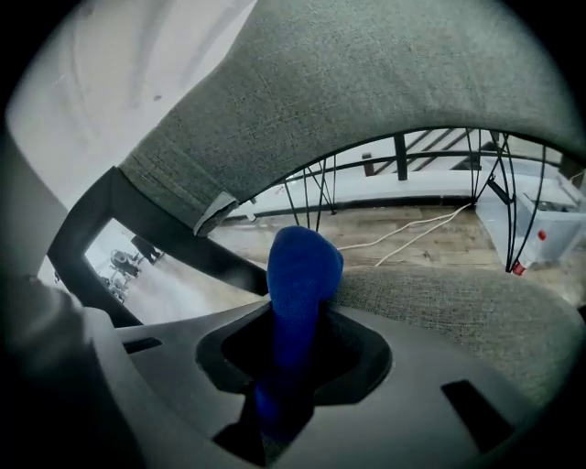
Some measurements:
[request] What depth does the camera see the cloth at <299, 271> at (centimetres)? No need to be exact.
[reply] 10 cm.
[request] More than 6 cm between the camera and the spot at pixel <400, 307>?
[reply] Yes.
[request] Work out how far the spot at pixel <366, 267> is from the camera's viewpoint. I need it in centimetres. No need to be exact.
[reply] 13 cm.
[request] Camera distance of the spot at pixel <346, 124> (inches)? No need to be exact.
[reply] 4 in.
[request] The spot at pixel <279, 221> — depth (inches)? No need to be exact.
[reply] 46 in.
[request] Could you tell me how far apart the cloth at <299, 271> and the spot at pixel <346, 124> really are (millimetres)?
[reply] 135 mm.
